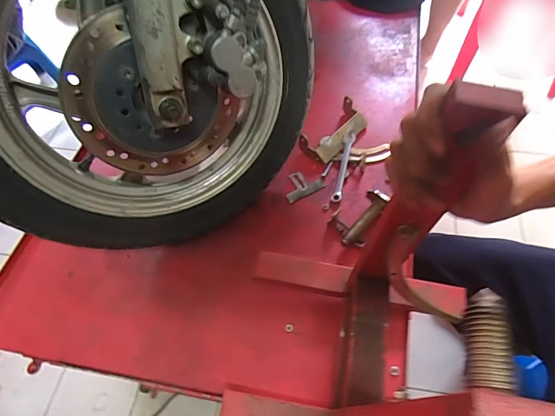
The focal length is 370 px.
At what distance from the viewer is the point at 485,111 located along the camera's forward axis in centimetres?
19.3

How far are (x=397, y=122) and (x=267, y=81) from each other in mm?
328

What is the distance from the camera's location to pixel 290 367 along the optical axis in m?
0.49

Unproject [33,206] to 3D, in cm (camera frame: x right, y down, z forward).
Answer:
(-26.7, -0.2, 43.6)

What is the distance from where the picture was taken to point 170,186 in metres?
0.54

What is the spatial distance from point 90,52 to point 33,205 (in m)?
0.18

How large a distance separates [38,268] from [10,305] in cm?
6.0

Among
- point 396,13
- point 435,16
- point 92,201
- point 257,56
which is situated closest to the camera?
point 257,56

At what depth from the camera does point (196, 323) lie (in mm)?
539

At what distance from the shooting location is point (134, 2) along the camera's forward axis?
33.2 centimetres

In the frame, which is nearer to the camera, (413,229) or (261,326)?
(413,229)

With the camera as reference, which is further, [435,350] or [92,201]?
[435,350]

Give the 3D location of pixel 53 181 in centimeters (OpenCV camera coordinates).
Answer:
(-25.1, -3.0, 44.4)

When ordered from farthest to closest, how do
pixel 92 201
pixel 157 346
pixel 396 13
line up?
pixel 396 13
pixel 157 346
pixel 92 201

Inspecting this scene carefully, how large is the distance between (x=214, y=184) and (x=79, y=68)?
0.22 meters

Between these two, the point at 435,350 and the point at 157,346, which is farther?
the point at 435,350

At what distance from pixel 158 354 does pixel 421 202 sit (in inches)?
16.73

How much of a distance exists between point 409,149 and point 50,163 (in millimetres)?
403

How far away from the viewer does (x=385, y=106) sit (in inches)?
28.96

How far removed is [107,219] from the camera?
48.7 centimetres

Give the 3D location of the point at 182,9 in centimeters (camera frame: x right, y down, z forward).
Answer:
(-8.6, -18.4, 35.4)

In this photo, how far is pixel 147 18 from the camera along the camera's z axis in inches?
13.32

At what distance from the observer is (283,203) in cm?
62.4
